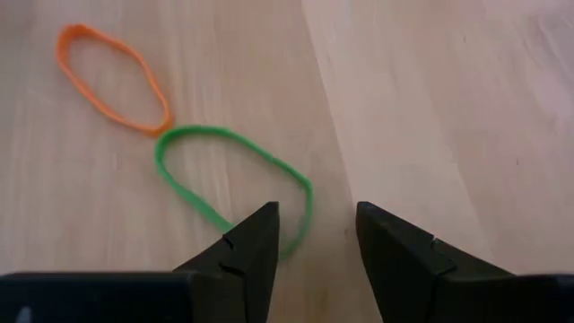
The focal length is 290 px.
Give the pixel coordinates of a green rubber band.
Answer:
(230, 175)

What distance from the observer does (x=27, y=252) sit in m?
0.112

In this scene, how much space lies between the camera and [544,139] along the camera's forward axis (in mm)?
125

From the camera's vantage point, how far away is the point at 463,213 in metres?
0.115

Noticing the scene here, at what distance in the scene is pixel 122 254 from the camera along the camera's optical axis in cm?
11.1

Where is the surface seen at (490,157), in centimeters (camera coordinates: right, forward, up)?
(8.6, 12.3, 0.2)

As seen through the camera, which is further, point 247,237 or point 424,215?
point 424,215

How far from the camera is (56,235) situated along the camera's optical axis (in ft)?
0.373

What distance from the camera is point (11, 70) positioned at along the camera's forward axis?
0.142 metres

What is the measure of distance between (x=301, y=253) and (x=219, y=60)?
9.9 cm

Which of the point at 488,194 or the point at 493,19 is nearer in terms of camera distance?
the point at 488,194

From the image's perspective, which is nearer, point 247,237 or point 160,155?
point 247,237

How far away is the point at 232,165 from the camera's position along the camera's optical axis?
0.123 metres

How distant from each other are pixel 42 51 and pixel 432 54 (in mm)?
196

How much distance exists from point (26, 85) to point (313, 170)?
143mm

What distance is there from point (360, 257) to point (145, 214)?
0.086m

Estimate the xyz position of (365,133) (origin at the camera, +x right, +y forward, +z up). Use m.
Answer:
(0.034, 0.127, 0.013)

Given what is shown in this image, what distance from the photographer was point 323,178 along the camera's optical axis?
0.395 feet
